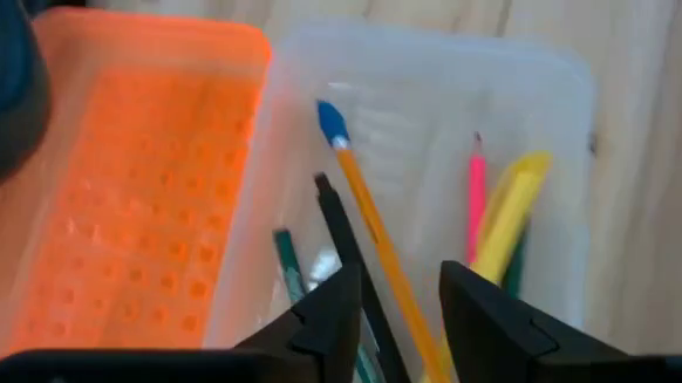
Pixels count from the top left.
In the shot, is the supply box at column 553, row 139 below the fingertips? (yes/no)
no
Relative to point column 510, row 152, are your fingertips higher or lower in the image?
lower
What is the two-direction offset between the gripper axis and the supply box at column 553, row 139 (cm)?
right 7.7 / up 2.8
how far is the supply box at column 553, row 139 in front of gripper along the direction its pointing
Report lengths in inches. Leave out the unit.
3.3
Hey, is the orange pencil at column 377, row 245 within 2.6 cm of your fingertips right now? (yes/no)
no
